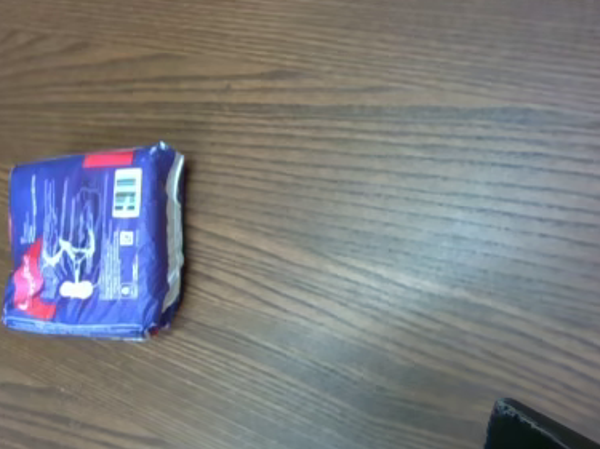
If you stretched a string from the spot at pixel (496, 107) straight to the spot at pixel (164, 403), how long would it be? It comes to 30.1 cm.
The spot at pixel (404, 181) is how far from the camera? Looks like 35.1 cm.
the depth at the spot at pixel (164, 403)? That's 36.7 cm.
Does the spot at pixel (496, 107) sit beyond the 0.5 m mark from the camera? No.
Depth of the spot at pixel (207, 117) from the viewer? It's roughly 38.9 cm from the lens.
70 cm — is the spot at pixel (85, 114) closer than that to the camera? Yes.
